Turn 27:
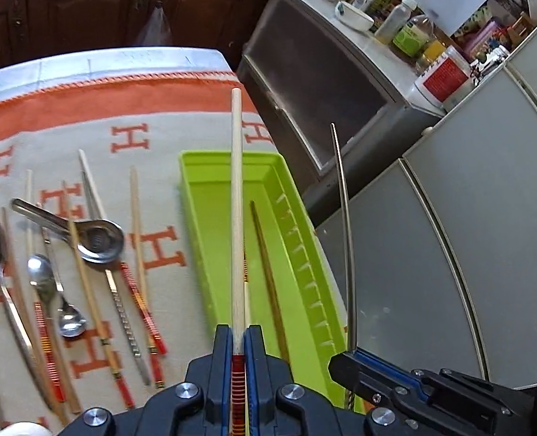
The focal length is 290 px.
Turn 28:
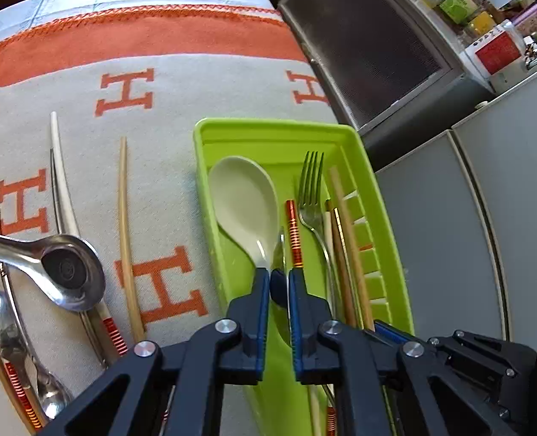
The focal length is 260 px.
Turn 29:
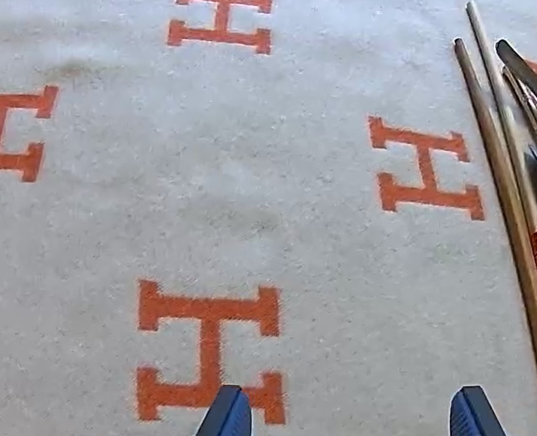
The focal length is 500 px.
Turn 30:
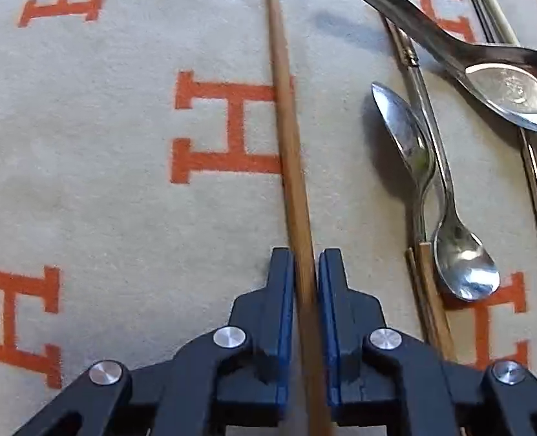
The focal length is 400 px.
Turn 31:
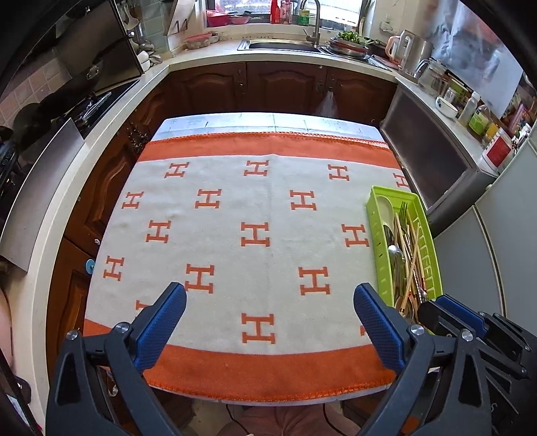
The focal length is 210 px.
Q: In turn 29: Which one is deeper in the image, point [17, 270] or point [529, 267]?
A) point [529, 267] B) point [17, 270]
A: A
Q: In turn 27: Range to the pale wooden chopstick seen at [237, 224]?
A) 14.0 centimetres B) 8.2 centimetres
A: A
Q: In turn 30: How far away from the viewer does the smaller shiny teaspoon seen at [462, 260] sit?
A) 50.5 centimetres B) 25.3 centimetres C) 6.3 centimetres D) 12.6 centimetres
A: D
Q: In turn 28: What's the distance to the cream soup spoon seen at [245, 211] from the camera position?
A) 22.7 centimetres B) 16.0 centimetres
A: B
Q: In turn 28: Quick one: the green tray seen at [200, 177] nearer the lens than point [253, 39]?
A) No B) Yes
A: B
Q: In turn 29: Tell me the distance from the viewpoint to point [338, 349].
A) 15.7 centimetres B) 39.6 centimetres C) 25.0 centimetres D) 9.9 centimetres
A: A
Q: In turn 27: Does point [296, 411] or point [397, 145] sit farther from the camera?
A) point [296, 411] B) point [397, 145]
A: B
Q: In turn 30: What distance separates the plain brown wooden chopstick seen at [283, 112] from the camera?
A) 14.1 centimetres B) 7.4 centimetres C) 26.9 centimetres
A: A
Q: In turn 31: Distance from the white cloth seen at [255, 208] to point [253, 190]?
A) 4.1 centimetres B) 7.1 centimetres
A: A
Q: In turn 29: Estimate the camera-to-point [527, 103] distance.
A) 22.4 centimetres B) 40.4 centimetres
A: A
